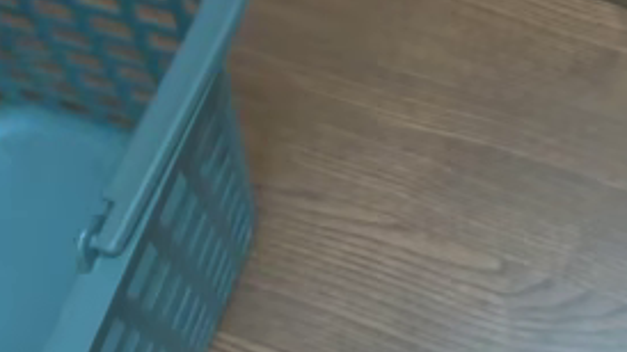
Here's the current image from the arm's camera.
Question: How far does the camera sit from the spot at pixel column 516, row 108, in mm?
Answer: 592 mm from the camera.

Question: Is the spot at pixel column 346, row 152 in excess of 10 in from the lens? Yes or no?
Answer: Yes

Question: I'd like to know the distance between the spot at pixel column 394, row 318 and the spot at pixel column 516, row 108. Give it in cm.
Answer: Straight line: 19.9 cm.

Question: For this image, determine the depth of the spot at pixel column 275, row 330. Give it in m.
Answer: Maybe 0.542 m.

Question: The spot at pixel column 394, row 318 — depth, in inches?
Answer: Estimated at 21.0 in.

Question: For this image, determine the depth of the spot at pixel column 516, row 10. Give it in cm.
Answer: Looks like 63.1 cm.

